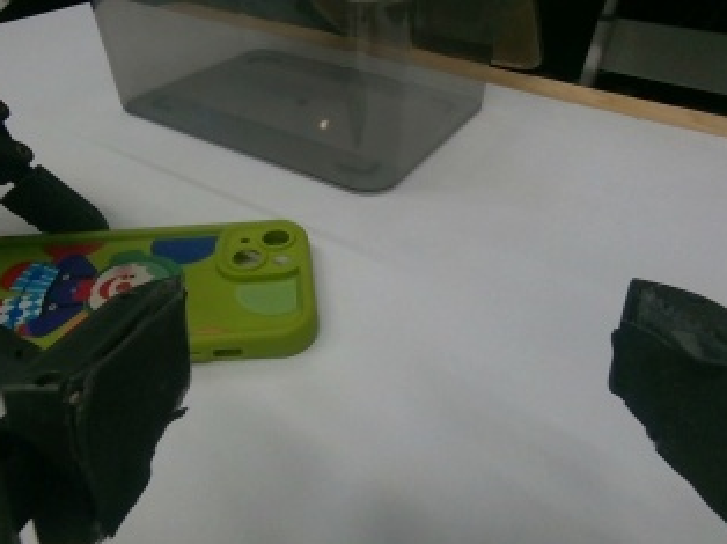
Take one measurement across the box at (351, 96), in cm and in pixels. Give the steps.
Physical size ≈ 24.7 cm
Endpoints: (121, 96), (480, 96)
Size in the image = 480 - 121 = 359 px
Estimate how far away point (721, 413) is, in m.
0.069
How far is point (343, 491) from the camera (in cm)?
15.5
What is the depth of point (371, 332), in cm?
20.5
